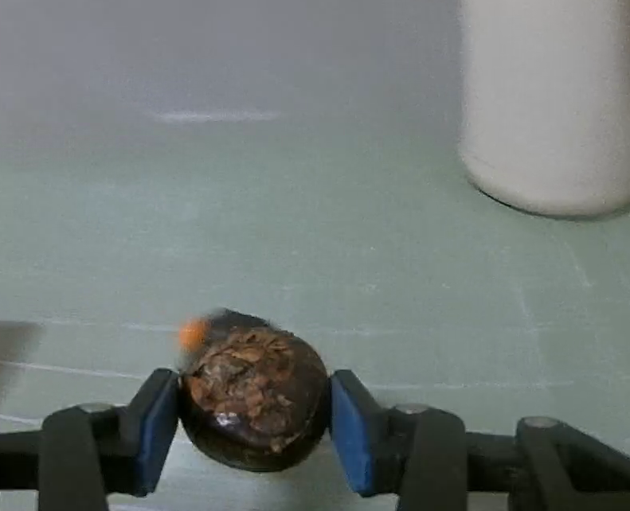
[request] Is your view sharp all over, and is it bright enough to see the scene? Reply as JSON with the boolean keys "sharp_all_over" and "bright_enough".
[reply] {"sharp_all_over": false, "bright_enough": true}
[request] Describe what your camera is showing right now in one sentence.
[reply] Two gripper fingers with blue pads are on either side of a dark brown object with a rough, flaky patch, above a pale green surface marked with light lines, with a whitish container at the upper right.
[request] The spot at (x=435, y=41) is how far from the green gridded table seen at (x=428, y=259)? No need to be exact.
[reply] It's about 7 inches.
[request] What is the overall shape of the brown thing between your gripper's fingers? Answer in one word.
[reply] Round
